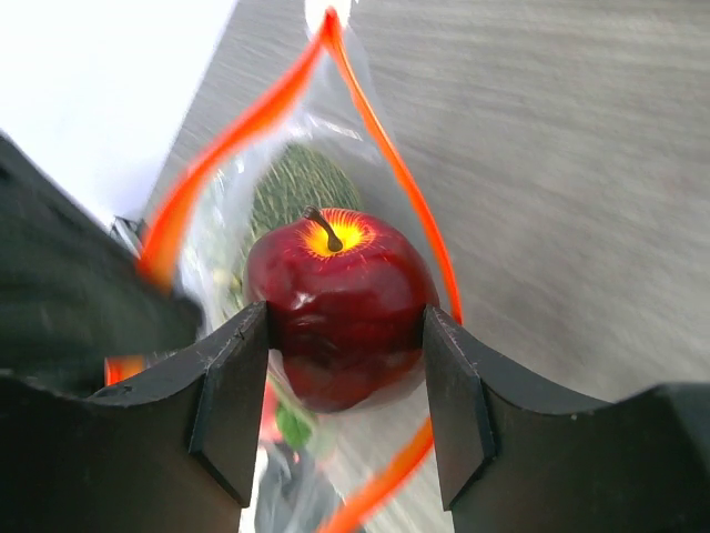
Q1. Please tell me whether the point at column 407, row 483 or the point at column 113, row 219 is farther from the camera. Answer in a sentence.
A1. Ranking the point at column 407, row 483 and the point at column 113, row 219 by depth, the farther comes out as the point at column 113, row 219.

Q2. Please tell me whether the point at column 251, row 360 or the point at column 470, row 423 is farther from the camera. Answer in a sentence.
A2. Ranking the point at column 251, row 360 and the point at column 470, row 423 by depth, the farther comes out as the point at column 251, row 360.

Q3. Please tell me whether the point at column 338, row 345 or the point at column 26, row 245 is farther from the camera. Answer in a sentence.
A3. Ranking the point at column 338, row 345 and the point at column 26, row 245 by depth, the farther comes out as the point at column 338, row 345.

